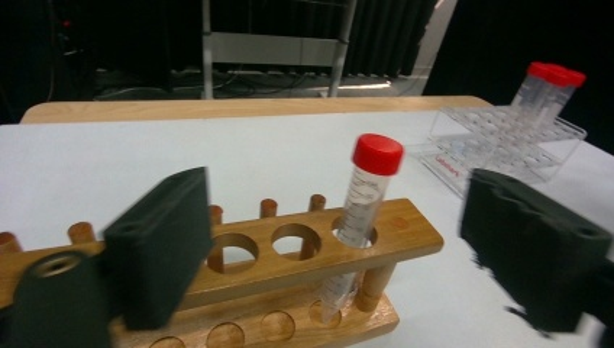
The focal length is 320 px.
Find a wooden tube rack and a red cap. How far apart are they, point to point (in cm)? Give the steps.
Wooden tube rack: pixel (249, 306), depth ≈ 18.9 cm
Red cap: pixel (378, 151), depth ≈ 12.8 cm
Offset across the image ≈ 10.9 cm
Depth offset = 18.9 − 12.8 = 6.1 cm
Straight-line distance = √(offset across the image² + depth offset²) = √(10.9² + 6.1²) = 12.5 cm
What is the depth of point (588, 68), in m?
0.94
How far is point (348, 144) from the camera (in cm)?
39.6
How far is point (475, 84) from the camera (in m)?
1.35
